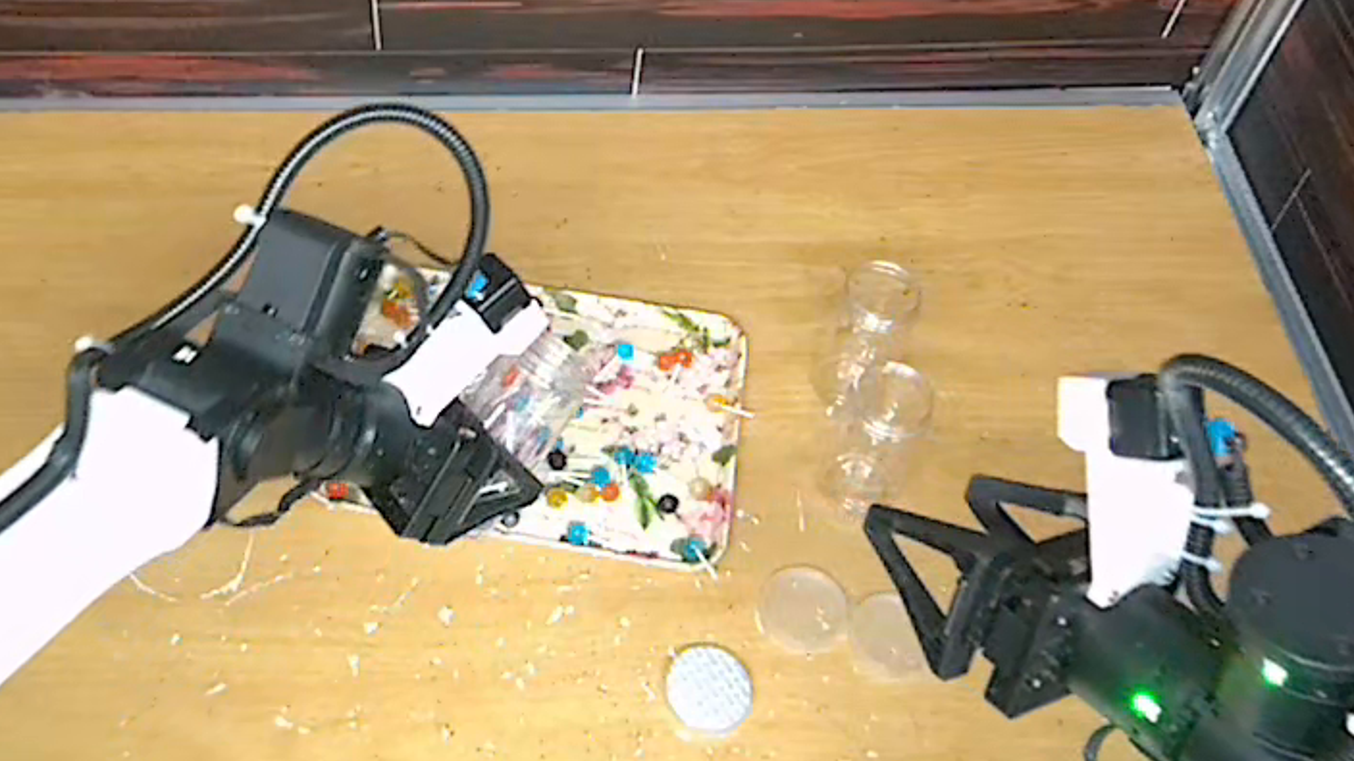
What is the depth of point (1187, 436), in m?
0.525
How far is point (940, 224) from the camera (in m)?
1.138
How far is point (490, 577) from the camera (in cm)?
94.9
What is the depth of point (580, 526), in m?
0.960
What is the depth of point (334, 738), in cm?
88.5
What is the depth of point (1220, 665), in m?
0.495
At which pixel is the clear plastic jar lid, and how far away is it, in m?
(800, 607), 0.934 m
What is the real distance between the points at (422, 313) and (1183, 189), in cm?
75.8
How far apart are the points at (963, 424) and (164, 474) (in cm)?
65.6
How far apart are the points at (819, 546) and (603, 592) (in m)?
0.154
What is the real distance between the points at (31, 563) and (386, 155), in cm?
26.4
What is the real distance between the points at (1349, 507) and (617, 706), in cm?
55.0
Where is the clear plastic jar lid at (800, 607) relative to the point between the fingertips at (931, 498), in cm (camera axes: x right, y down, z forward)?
0.0, 12.1, 26.7
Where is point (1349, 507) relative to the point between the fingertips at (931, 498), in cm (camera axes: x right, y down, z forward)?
4.2, -4.3, -25.0
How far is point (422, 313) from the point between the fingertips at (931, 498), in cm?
26.2
